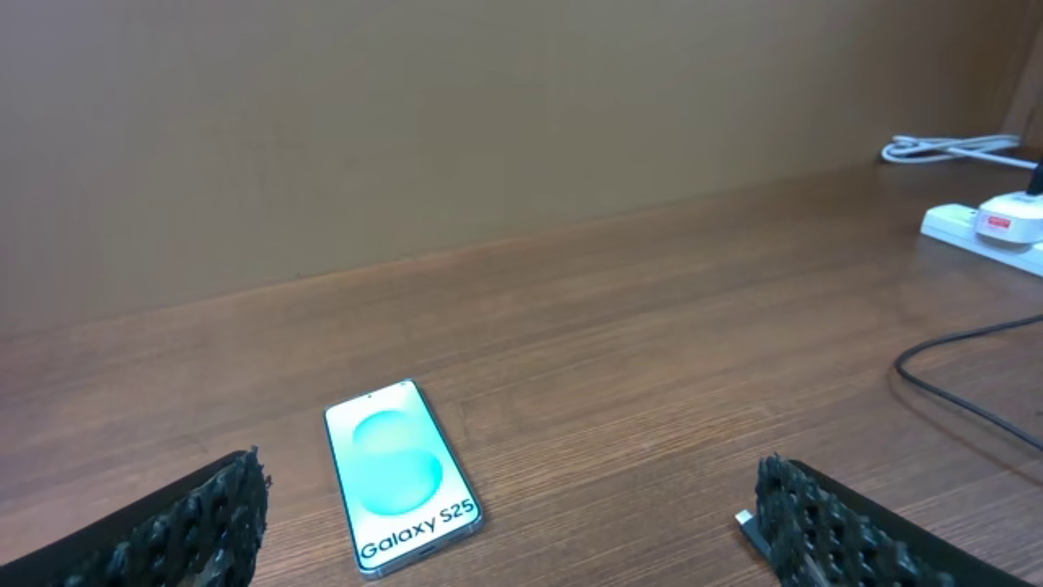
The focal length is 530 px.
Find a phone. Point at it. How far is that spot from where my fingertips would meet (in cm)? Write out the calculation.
Where the fingertips would meet: pixel (517, 482), depth ≈ 9.5 cm
Phone: pixel (411, 503), depth ≈ 30.1 cm
Forward = object depth − fingertip depth = 30.1 − 9.5 = 20.6 cm
Right of the fingertips ≈ -6.3 cm
Down from the fingertips ≈ 8.5 cm
Total distance = √(forward² + right² + down²) = √(20.6² + (-6.3)² + 8.5²) = 23.2 cm
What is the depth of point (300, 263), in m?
0.596
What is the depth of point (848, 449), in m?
0.319
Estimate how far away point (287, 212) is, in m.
0.567
